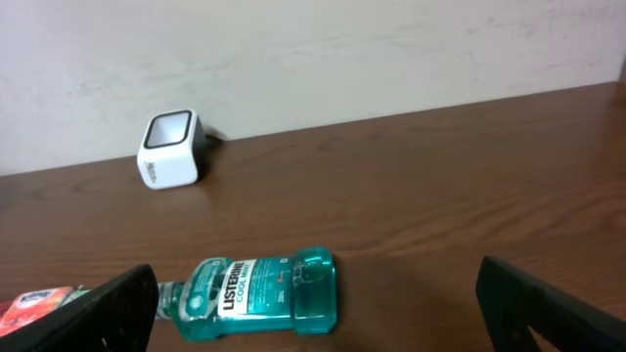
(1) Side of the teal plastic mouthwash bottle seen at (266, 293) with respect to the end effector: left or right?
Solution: Left, that's it.
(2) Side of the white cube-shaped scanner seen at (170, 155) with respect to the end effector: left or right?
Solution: Left, that's it.
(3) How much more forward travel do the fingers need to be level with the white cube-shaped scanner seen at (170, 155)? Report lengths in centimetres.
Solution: 36.3 centimetres ahead.
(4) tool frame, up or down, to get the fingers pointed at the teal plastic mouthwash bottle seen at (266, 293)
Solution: Go down.
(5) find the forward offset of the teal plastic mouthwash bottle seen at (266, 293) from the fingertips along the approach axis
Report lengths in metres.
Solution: 0.117 metres more.
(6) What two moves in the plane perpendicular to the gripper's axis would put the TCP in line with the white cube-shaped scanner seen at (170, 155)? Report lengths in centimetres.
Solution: It's 20.8 centimetres to the left and 9.8 centimetres down in the gripper's frame.
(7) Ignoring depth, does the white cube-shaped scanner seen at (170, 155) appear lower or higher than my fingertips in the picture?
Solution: In the picture, the white cube-shaped scanner seen at (170, 155) appears higher than the fingertips.
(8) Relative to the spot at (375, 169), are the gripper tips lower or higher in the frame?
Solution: In the frame, the gripper tips appear lower than the spot at (375, 169).
